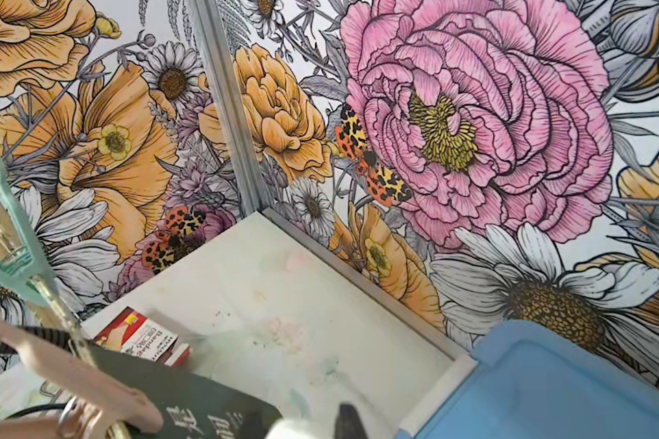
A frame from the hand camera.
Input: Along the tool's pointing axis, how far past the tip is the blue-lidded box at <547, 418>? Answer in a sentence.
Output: Along where the gripper points, the separation between its tips and the blue-lidded box at <547, 418> is 191 millimeters.
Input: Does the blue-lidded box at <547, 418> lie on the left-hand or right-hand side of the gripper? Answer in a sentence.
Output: Horizontally, the blue-lidded box at <547, 418> is offset from the gripper to the right.
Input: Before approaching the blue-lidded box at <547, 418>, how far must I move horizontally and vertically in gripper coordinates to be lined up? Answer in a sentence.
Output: Aligning the claw with the blue-lidded box at <547, 418> in the gripper frame takes 205 millimeters right and 255 millimeters down.
